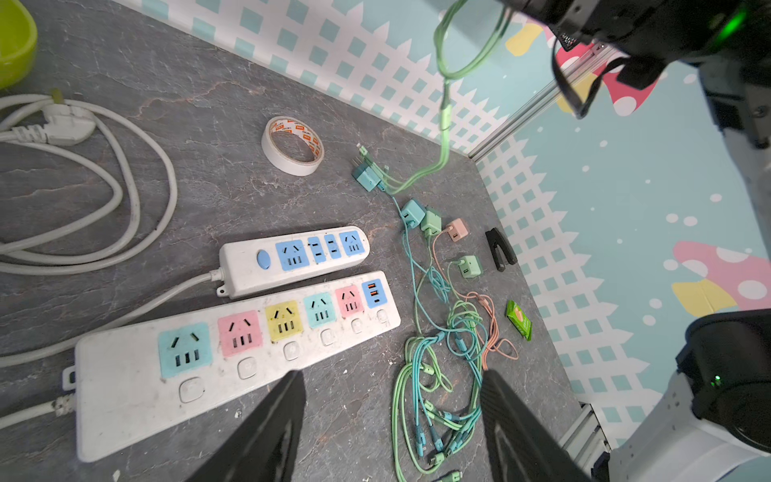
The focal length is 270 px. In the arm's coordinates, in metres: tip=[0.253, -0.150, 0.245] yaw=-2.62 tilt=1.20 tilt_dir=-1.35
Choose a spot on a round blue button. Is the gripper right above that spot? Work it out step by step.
Round blue button: at (263, 258)
Going straight down, the gripper lands at: (236, 422)
Error right in the image ≈ -0.022 m (measured in the arm's xy plane; from this camera angle, the point appears right of the landing spot)
Error up in the image ≈ 0.137 m
Image right, in the arm's axes = (cos(yaw), sin(yaw)) = (cos(-2.62), sin(-2.62)) = (-0.867, -0.498)
Image up, in the arm's axes = (-sin(yaw), cos(yaw)) = (0.498, -0.867)
Move = error right × image right + error up × image up = -0.022 × (-0.867, -0.498) + 0.137 × (0.498, -0.867) = (0.087, -0.108) m
Goal = tip + move = (0.253, -0.150) + (0.087, -0.108) = (0.340, -0.258) m
Distance to move = √(0.087² + (-0.108)²) = 0.139 m
Lined up (within 0.02 m)? 0.139 ≥ 0.02, so no
